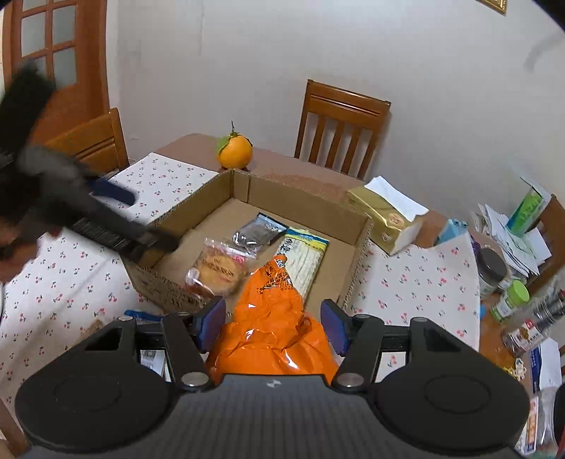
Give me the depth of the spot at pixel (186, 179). 52 cm
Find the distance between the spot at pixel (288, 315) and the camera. 12 cm
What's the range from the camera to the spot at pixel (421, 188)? 114 cm
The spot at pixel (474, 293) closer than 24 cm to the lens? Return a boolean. false
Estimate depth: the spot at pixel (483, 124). 81 cm
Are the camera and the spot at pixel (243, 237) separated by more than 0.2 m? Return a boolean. true
